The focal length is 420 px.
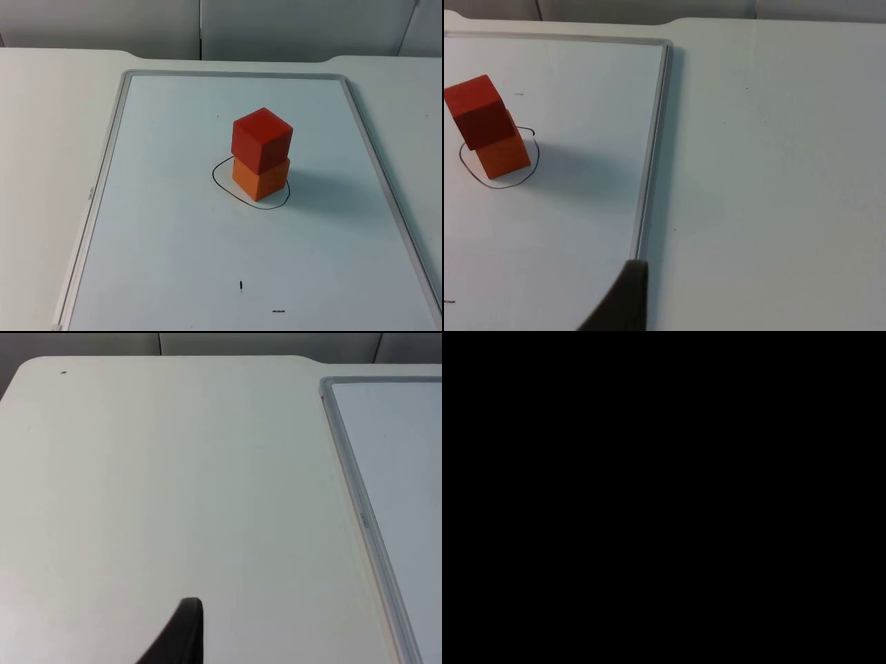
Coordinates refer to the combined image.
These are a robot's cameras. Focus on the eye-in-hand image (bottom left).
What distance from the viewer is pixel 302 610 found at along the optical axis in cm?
41.6

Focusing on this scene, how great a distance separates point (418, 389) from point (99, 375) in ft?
1.641

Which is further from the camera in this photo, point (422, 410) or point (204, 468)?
point (422, 410)

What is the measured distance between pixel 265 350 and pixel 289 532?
1.430ft

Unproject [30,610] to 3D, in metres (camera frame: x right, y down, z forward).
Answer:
(-0.186, 0.101, 0.412)

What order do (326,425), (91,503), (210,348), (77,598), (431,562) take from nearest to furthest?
(77,598) → (431,562) → (91,503) → (326,425) → (210,348)

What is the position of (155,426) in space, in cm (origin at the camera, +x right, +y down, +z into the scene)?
(-9.6, -11.3, 60.1)

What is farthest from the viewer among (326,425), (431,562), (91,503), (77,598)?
(326,425)

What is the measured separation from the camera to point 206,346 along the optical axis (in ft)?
2.538

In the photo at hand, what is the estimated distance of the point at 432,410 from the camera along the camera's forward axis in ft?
2.053

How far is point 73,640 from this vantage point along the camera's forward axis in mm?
393

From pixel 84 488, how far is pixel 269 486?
8.94 inches

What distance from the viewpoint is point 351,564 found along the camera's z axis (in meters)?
0.451

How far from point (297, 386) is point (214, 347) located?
0.196 metres

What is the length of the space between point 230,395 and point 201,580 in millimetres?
328

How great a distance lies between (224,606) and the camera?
0.417 metres

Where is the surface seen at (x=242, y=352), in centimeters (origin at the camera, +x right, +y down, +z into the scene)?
(3.6, -28.4, 78.1)

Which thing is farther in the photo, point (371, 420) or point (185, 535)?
point (371, 420)

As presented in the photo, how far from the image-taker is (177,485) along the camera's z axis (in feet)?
1.722

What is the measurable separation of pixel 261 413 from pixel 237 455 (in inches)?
3.91

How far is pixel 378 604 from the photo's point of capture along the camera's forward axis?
1.379 feet

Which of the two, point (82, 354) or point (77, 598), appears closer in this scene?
point (77, 598)

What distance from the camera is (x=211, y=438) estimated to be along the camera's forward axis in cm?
58.4
